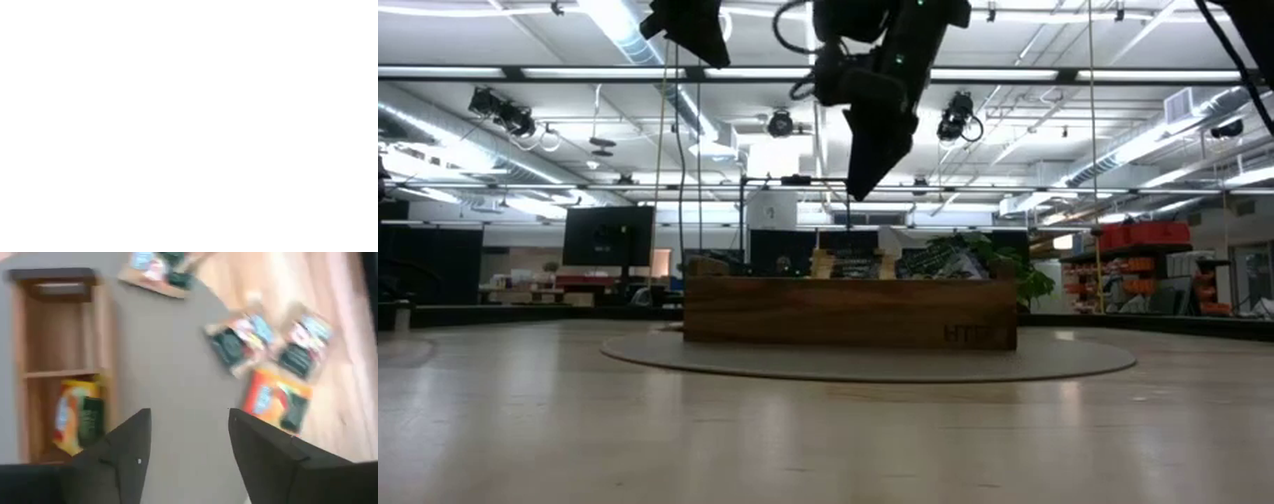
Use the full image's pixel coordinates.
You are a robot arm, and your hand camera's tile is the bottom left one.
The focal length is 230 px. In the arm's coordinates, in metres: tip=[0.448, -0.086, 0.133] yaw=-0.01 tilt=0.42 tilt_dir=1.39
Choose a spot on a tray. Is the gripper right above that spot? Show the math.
Tray: at (22, 336)
Going straight down, the gripper lands at: (171, 403)
Offset right in the image ~ -0.132 m
Offset up in the image ~ 0.060 m
Image right, in the arm's axes = (cos(yaw), sin(yaw)) = (cos(-0.01), sin(-0.01)) = (1.000, -0.010)
Image up, in the arm's axes = (-sin(yaw), cos(yaw)) = (0.010, 1.000)
Move = offset right * image right + offset up * image up = -0.132 * (1.000, -0.010) + 0.060 * (0.010, 1.000) = (-0.131, 0.061) m
New position = tip + move = (0.448, -0.086) + (-0.131, 0.061) = (0.317, -0.025) m
Length of the move = sqrt((-0.131)**2 + 0.061**2) = 0.145 m
Lined up (within 0.02 m)? 0.145 >= 0.02, so no
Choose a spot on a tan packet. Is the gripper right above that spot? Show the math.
Tan packet: at (157, 269)
Going straight down, the gripper lands at: (171, 403)
Offset right in the image ~ -0.015 m
Offset up in the image ~ 0.145 m
Image right, in the arm's axes = (cos(yaw), sin(yaw)) = (cos(-0.01), sin(-0.01)) = (1.000, -0.010)
Image up, in the arm's axes = (-sin(yaw), cos(yaw)) = (0.010, 1.000)
Move = offset right * image right + offset up * image up = -0.015 * (1.000, -0.010) + 0.145 * (0.010, 1.000) = (-0.014, 0.145) m
New position = tip + move = (0.448, -0.086) + (-0.014, 0.145) = (0.434, 0.059) m
Length of the move = sqrt((-0.014)**2 + 0.145**2) = 0.146 m
Lined up (within 0.02 m)? 0.146 >= 0.02, so no
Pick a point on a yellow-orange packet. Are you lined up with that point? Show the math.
Yellow-orange packet: at (77, 419)
Going straight down, the gripper lands at: (171, 403)
Offset right in the image ~ -0.085 m
Offset up in the image ~ -0.011 m
Image right, in the arm's axes = (cos(yaw), sin(yaw)) = (cos(-0.01), sin(-0.01)) = (1.000, -0.010)
Image up, in the arm's axes = (-sin(yaw), cos(yaw)) = (0.010, 1.000)
Move = offset right * image right + offset up * image up = -0.085 * (1.000, -0.010) + (-0.011) * (0.010, 1.000) = (-0.085, -0.010) m
New position = tip + move = (0.448, -0.086) + (-0.085, -0.010) = (0.363, -0.096) m
Length of the move = sqrt((-0.085)**2 + (-0.010)**2) = 0.086 m
Lined up (within 0.02 m)? 0.086 >= 0.02, so no
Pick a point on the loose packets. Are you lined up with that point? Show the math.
Loose packets: at (276, 398)
Going straight down, the gripper lands at: (171, 403)
Offset right in the image ~ 0.120 m
Offset up in the image ~ 0.006 m
Image right, in the arm's axes = (cos(yaw), sin(yaw)) = (cos(-0.01), sin(-0.01)) = (1.000, -0.010)
Image up, in the arm's axes = (-sin(yaw), cos(yaw)) = (0.010, 1.000)
Move = offset right * image right + offset up * image up = 0.120 * (1.000, -0.010) + 0.006 * (0.010, 1.000) = (0.120, 0.005) m
New position = tip + move = (0.448, -0.086) + (0.120, 0.005) = (0.568, -0.081) m
Length of the move = sqrt(0.120**2 + 0.005**2) = 0.120 m
Lined up (within 0.02 m)? 0.120 >= 0.02, so no
